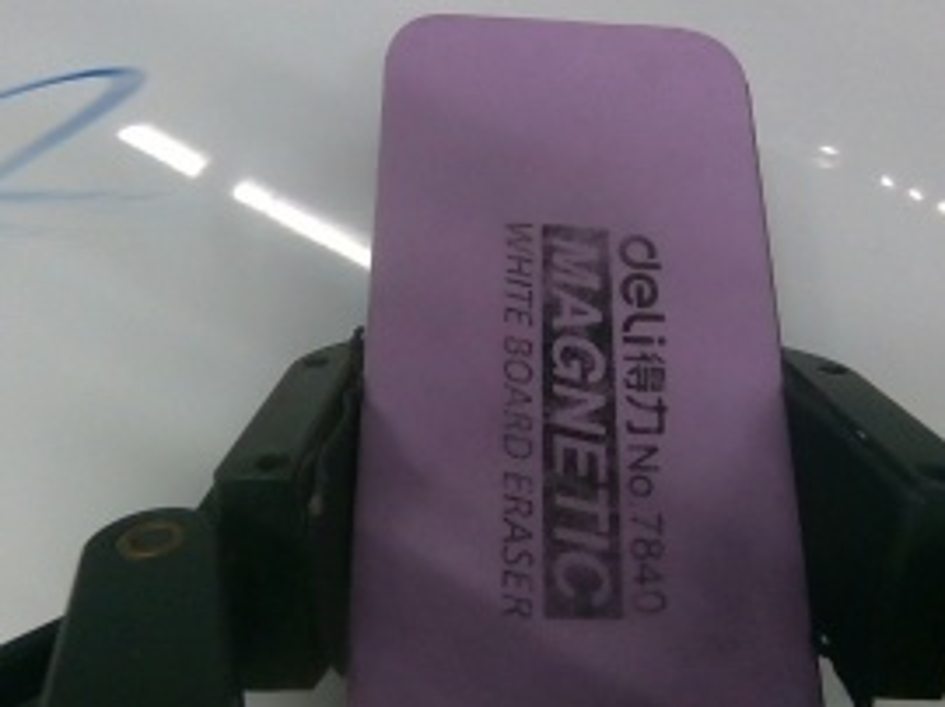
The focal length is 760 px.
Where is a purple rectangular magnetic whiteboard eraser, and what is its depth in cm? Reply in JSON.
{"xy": [579, 614], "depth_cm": 7.3}
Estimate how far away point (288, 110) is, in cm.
13.2
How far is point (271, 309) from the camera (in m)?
0.12
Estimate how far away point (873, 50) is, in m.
0.15
